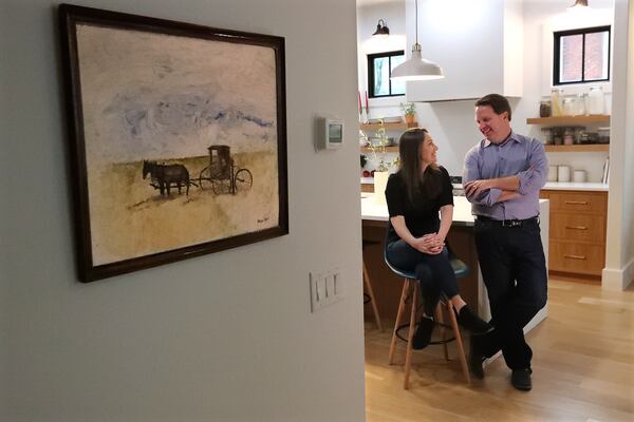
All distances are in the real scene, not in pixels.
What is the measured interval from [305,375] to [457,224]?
7.02ft

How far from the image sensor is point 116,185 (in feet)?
3.61

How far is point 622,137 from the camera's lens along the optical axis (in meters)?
4.87

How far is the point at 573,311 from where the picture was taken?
4.48 meters

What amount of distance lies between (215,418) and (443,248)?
208cm

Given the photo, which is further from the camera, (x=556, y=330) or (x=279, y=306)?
(x=556, y=330)

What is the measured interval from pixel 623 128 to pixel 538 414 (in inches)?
114

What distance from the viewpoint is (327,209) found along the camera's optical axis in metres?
1.68

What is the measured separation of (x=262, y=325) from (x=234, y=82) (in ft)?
1.93

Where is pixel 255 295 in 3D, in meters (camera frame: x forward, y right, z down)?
(1.47, -0.15, 0.20)

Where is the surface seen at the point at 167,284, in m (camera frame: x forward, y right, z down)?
(1.25, -0.31, 0.15)

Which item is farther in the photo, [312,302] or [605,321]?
[605,321]

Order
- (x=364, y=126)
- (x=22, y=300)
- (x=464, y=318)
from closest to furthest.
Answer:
1. (x=22, y=300)
2. (x=464, y=318)
3. (x=364, y=126)

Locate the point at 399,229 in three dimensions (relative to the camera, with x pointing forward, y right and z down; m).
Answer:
(3.21, 0.44, 0.10)

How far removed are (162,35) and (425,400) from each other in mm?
2512

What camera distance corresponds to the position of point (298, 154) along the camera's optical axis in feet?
5.11

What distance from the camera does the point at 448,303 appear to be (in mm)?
3244

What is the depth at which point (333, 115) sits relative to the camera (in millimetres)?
1664

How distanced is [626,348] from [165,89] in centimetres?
352

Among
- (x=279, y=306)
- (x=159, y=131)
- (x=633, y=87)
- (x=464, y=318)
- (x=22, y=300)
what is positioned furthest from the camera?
(x=633, y=87)

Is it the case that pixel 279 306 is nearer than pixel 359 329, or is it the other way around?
pixel 279 306

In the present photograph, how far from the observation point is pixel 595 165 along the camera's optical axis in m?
5.71

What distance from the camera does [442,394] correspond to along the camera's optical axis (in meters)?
3.21
